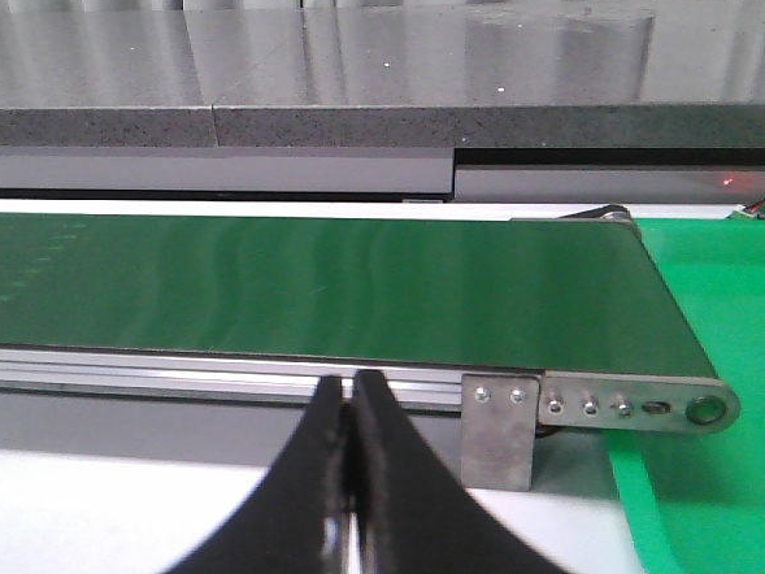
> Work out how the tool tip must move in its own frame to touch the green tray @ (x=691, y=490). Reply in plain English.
To bring the fingertips to the green tray @ (x=691, y=490), the gripper must move 16.2 centimeters right, 14.7 centimeters down and 15.2 centimeters forward.
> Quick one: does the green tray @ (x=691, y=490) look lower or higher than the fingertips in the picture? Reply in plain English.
The green tray @ (x=691, y=490) is lower in the picture.
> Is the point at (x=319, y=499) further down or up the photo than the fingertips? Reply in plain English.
In the photo, the point at (x=319, y=499) appears further down.
